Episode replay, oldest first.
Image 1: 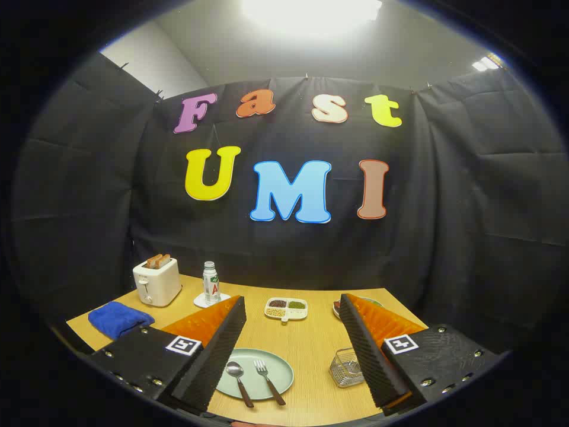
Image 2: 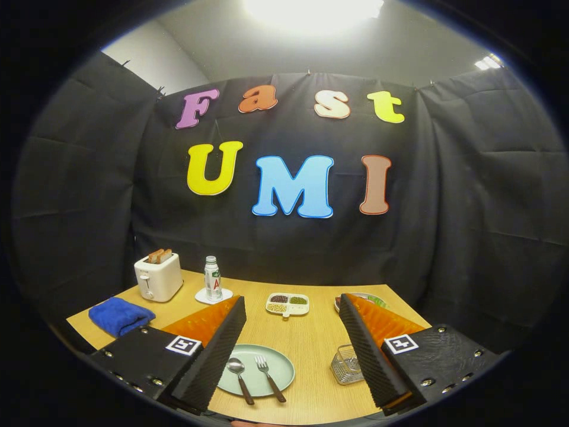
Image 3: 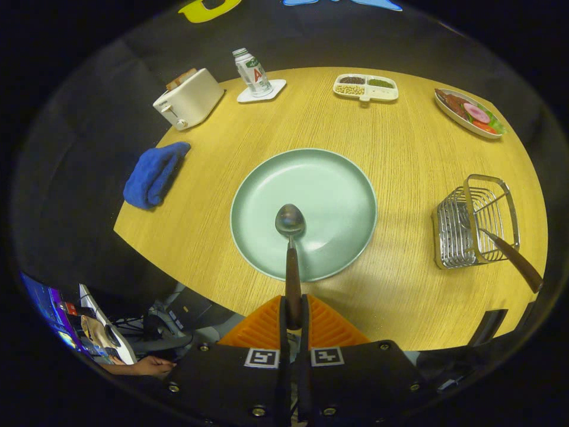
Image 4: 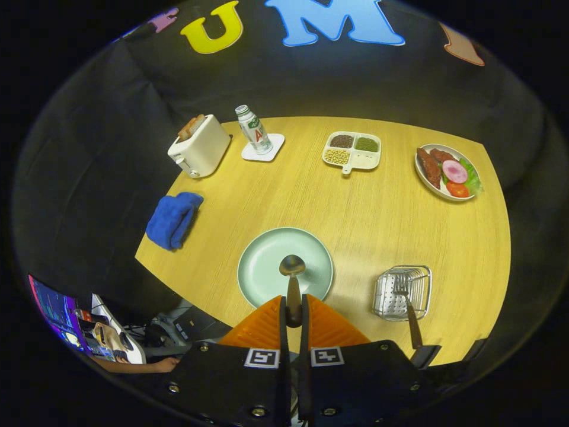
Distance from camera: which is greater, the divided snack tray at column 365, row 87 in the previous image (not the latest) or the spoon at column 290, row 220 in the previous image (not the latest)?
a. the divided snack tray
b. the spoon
a. the divided snack tray
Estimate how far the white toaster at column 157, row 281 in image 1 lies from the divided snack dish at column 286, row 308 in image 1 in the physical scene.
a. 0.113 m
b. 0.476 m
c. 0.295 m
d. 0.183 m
b. 0.476 m
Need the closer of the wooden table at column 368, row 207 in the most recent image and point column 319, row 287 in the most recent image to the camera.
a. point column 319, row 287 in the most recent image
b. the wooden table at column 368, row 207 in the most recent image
a. point column 319, row 287 in the most recent image
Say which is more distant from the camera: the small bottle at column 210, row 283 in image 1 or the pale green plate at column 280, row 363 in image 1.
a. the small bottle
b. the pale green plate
a. the small bottle
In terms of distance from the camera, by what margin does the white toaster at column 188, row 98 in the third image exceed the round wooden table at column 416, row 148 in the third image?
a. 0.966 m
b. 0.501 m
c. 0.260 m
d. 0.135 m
d. 0.135 m
